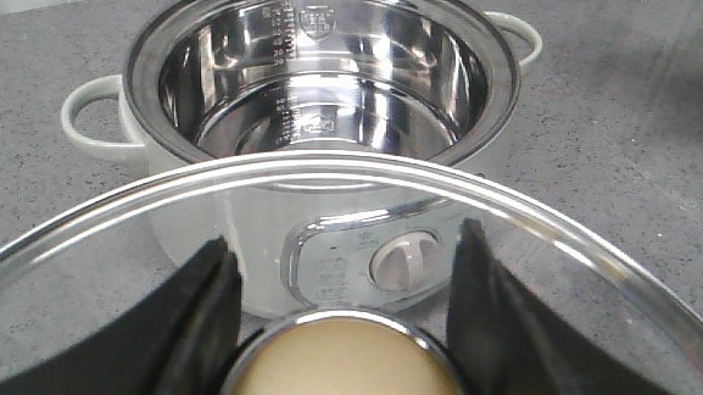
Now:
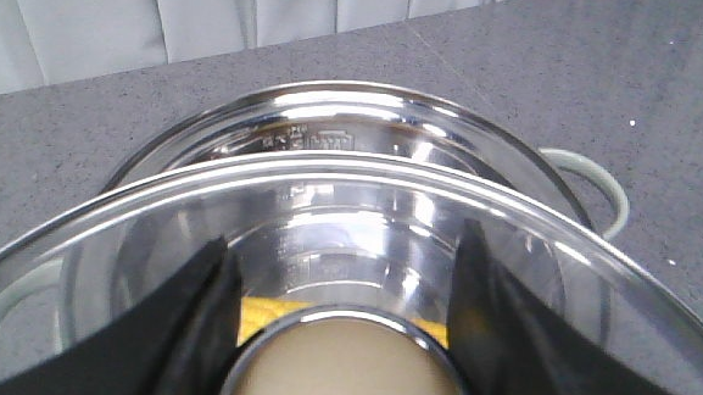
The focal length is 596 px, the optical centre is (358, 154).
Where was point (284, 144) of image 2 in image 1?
[279, 13]
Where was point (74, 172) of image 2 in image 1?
[101, 66]
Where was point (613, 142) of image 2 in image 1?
[557, 40]
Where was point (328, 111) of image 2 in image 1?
out of view
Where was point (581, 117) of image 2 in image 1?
[532, 23]
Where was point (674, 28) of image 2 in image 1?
out of view
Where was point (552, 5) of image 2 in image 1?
out of view
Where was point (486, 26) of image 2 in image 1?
out of view
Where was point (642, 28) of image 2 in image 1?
out of view
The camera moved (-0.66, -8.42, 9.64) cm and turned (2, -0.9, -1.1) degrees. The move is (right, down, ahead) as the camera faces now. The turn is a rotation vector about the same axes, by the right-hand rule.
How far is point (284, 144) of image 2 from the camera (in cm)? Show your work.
Match in image 1: (279, 13)
Lens distortion: small
With the camera's turn undone = (279, 13) rotated by (-2, 0.9, 1.1) degrees = (292, 34)
Shift in y = 34 − 144 = -110 px
Pixels from centre = 34 − 154 = -120 px
Depth = (focal length × move down − pixels from centre × move ahead) ÷ shift = (596 × (-8.42) − (-120) × 9.64) ÷ (-110) = (-5018.32 − (-1156.8)) ÷ (-110) = -3861.52 ÷ (-110) = 35.1 cm
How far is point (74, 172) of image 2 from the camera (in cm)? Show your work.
Match in image 1: (101, 66)
Lens distortion: small
With the camera's turn undone = (101, 66) rotated by (-2, 0.9, 1.1) degrees = (115, 83)
Shift in y = 83 − 172 = -89 px
Pixels from centre = 83 − 154 = -71 px
Depth = (focal length × move down − pixels from centre × move ahead) ÷ shift = (596 × (-8.42) − (-71) × 9.64) ÷ (-89) = (-5018.32 − (-684.44)) ÷ (-89) = -4333.88 ÷ (-89) = 48.7 cm
